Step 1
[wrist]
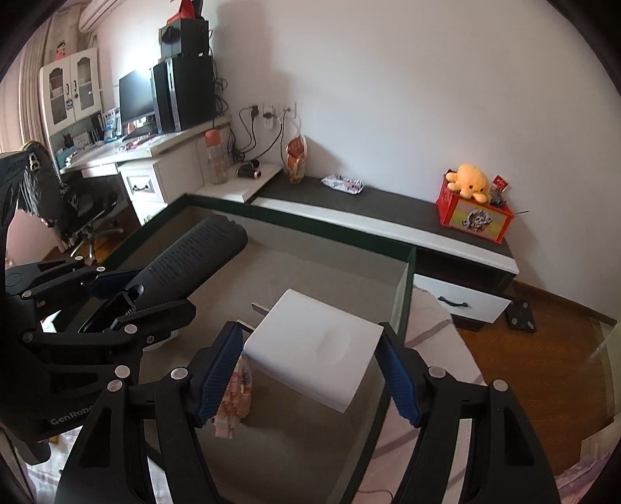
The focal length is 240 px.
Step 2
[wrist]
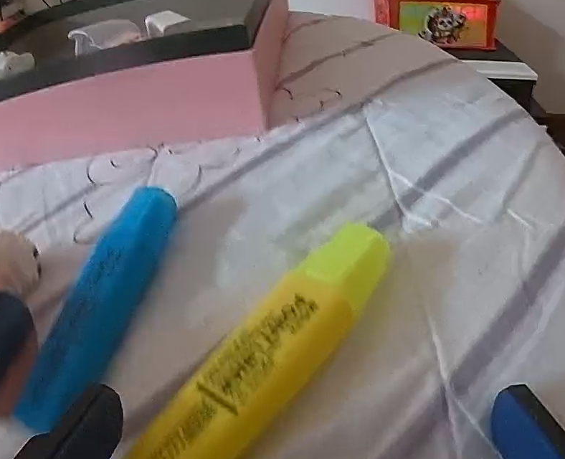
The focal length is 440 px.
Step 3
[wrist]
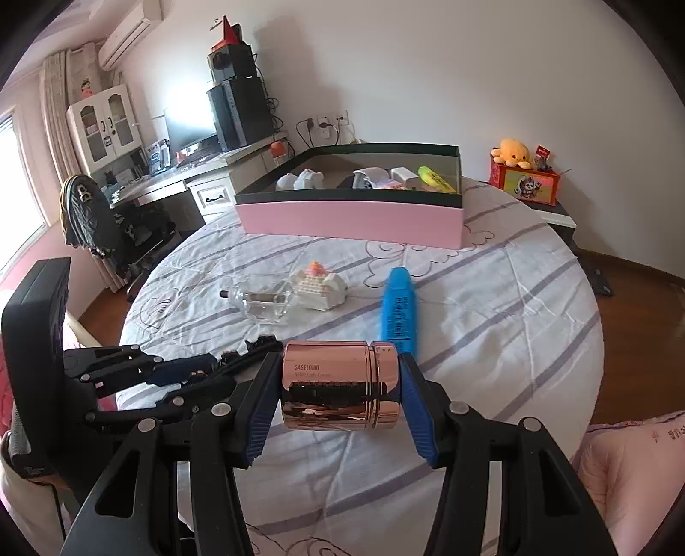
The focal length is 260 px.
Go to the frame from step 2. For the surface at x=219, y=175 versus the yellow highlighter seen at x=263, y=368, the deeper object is the surface at x=219, y=175.
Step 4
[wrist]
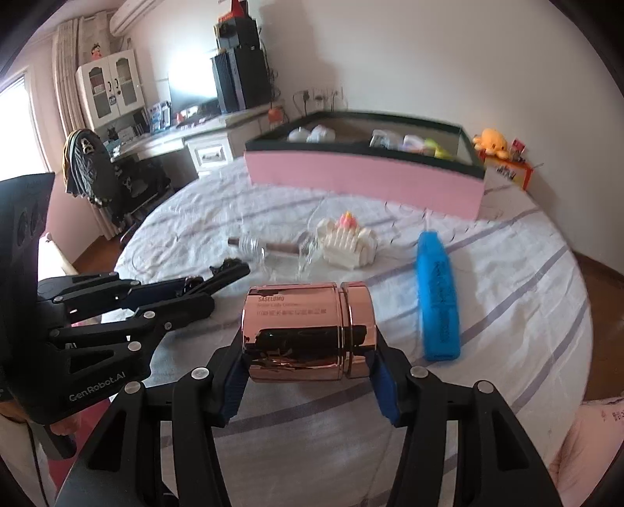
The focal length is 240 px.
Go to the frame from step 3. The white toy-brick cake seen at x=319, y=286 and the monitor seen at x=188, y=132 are one thousand seven hundred seventy-seven millimetres apart.
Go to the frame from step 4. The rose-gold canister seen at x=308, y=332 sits eighty-seven millimetres from the camera.
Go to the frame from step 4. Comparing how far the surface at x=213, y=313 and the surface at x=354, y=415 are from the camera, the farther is the surface at x=213, y=313.
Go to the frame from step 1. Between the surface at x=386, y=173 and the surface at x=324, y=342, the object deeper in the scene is the surface at x=386, y=173.
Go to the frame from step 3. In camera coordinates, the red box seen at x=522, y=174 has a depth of eight hundred sixty-six millimetres.
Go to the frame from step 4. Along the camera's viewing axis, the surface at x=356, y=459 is eighty-two millimetres out.
